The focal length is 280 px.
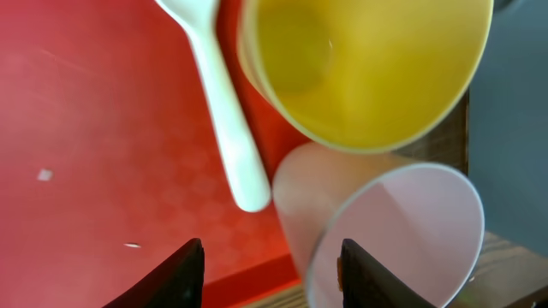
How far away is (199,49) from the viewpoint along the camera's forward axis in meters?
0.13

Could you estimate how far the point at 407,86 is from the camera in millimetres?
106

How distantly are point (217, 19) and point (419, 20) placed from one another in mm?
92

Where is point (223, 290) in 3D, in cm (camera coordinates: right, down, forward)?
(-3.3, 8.8, 17.9)

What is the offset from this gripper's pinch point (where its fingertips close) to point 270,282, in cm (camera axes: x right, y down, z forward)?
(-0.2, 4.9, 8.4)

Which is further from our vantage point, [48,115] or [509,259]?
[509,259]

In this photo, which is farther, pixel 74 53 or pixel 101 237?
pixel 101 237

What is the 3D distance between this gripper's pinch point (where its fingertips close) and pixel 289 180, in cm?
5.4

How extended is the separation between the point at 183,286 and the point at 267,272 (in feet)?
0.39

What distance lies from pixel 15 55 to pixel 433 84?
0.17 meters

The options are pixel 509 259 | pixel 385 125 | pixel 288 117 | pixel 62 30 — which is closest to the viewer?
pixel 288 117

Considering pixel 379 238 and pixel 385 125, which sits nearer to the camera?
pixel 385 125

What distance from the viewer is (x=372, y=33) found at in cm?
12.7

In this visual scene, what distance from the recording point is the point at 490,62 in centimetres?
17.6

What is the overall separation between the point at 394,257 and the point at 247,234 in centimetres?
8.7

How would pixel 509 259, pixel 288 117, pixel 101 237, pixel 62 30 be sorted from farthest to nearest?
pixel 509 259 → pixel 101 237 → pixel 62 30 → pixel 288 117

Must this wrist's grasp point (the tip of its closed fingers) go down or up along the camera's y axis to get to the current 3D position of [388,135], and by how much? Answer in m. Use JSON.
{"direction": "up", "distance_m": 0.040}

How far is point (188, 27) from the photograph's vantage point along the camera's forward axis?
5.14 inches

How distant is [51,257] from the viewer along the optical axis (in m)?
0.15

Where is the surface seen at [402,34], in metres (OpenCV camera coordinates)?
(0.052, -0.049, 0.111)

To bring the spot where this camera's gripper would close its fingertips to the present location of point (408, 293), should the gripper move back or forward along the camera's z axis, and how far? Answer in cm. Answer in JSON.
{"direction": "back", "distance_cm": 3.6}

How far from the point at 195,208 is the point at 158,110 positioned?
0.06m

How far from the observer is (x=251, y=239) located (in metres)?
0.18

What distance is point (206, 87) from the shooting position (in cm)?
14.1

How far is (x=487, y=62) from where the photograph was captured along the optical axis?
0.582ft

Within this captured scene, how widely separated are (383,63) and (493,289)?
27.9 centimetres

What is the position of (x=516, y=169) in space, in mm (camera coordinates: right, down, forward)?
(159, 10, 180)
